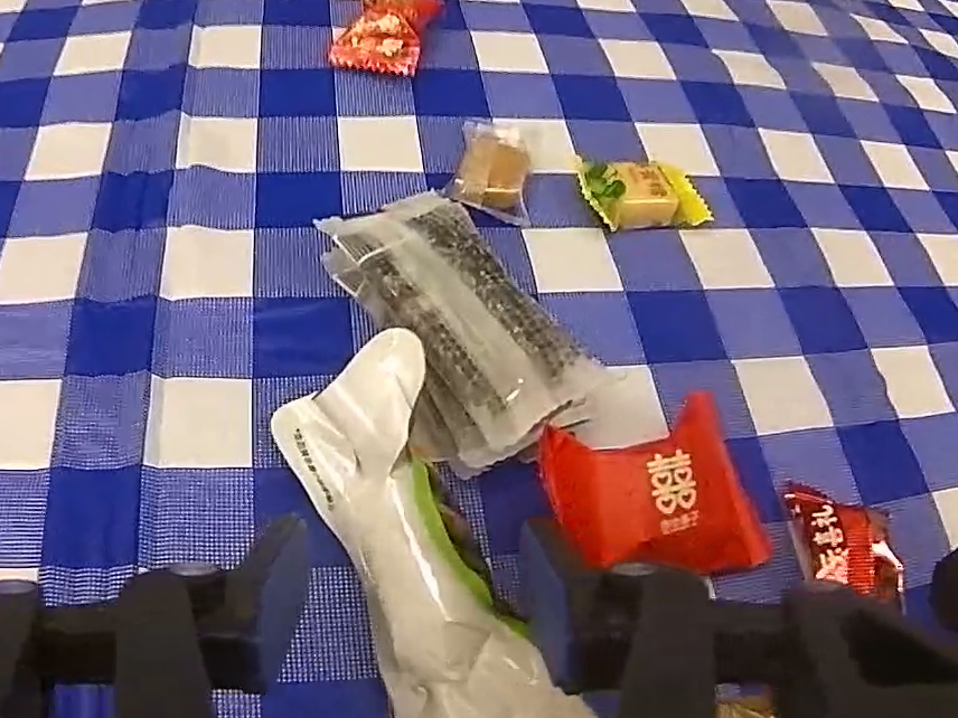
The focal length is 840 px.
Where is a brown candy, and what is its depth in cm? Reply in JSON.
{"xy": [497, 171], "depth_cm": 26.4}
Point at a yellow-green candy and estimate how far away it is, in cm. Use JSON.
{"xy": [642, 194], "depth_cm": 26.4}
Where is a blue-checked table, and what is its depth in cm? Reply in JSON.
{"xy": [49, 294], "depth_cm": 22.7}
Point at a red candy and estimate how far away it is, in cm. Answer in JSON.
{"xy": [385, 34], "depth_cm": 29.5}
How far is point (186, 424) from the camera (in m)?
0.21
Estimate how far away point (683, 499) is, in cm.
18.0
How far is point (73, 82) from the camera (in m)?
0.29
